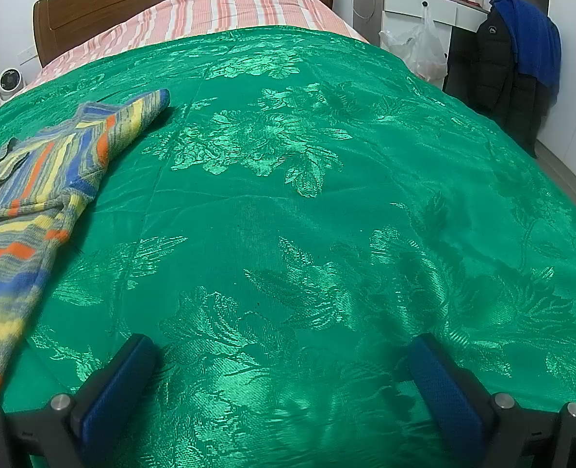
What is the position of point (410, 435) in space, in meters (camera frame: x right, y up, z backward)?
(0.041, -0.065, -0.075)

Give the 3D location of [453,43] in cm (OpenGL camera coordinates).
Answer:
(88.0, 102.2, -116.3)

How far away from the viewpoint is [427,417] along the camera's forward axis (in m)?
0.079

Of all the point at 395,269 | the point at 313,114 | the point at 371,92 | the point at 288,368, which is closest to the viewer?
the point at 288,368

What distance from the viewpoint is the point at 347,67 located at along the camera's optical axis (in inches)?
12.82

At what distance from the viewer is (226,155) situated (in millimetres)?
190

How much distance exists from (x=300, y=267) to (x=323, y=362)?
0.136 feet

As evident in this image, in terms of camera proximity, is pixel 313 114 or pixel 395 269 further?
pixel 313 114

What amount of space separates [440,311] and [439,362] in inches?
1.24

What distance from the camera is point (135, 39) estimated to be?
100.1 centimetres

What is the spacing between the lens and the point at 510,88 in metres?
1.137

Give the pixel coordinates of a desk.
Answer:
[416, 5]

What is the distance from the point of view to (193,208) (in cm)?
15.2

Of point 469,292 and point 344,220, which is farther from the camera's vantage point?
point 344,220

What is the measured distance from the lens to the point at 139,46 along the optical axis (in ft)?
3.084

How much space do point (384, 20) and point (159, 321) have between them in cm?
156.7

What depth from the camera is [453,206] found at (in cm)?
14.3

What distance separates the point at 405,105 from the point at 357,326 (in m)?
0.224
